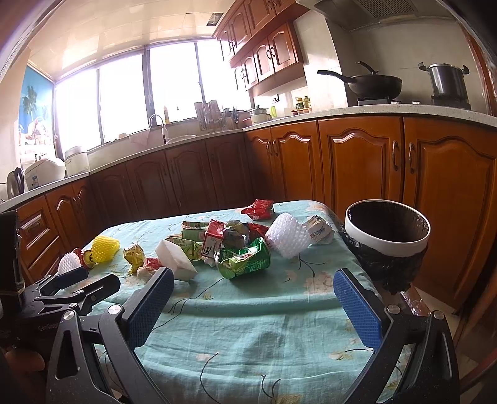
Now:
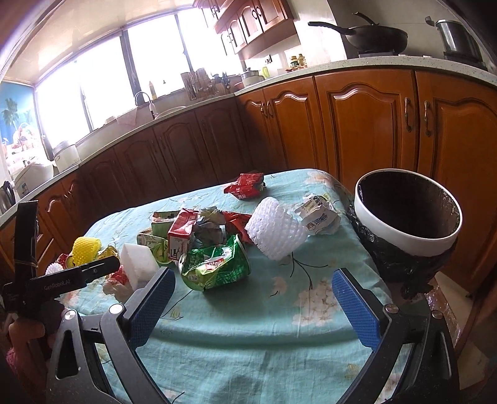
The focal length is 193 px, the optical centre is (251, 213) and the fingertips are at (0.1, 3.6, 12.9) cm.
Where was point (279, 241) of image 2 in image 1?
[291, 243]
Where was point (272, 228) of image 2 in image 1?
[288, 232]
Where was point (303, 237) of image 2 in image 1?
[308, 242]
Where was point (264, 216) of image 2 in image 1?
[282, 224]
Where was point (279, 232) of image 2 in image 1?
[292, 236]
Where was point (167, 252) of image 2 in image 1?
[200, 250]
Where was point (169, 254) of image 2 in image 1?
[202, 251]
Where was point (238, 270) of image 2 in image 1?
[263, 261]
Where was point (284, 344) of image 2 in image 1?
[298, 309]
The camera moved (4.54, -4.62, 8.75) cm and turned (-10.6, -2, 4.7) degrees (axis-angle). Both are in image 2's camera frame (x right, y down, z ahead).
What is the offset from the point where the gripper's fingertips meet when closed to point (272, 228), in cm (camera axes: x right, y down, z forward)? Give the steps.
Match in image 1: (288, 232)
Lens distortion: small
Without the rotation = (288, 232) rotated by (10.6, 2, -4.7) degrees = (295, 193)
Disparity in y = 193 - 228 = -35 px
Pixels from centre = 193 - 213 = -20 px
Depth = (focal length · move down - pixels from centre · move ahead) / disparity = (193 · (-4.62) - (-20) · 8.75) / (-35) = (-891.66 - (-175)) / (-35) = -716.66 / (-35) = 20.5 cm
Right of the camera = (x - centre x) · depth / focal length = (272 - 251) · 20.5 / 193 = 2.2 cm
Down from the camera = (y - centre y) · depth / focal length = (228 - 213) · 20.5 / 193 = 1.6 cm
Offset = (right, down, depth) - fingertips = (2.2, 1.6, 20.5) - (0.1, 3.6, 12.9) = (2.1, -2.0, 7.6) cm
Between the fingers? no
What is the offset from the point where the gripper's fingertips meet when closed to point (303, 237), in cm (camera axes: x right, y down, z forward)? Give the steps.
Match in image 1: (308, 242)
Lens distortion: small
Without the rotation = (308, 242) rotated by (10.6, 2, -4.7) degrees = (316, 201)
Disparity in y = 201 - 237 = -36 px
Pixels from centre = 201 - 213 = -12 px
Depth = (focal length · move down - pixels from centre · move ahead) / disparity = (193 · (-4.62) - (-12) · 8.75) / (-36) = (-891.66 - (-105)) / (-36) = -786.66 / (-36) = 21.9 cm
Right of the camera ≈ 6.1 cm
Down from the camera ≈ 2.8 cm
Offset = (right, down, depth) - fingertips = (6.1, 2.8, 21.9) - (0.1, 3.6, 12.9) = (6.0, -0.8, 9.0) cm
Between the fingers? no
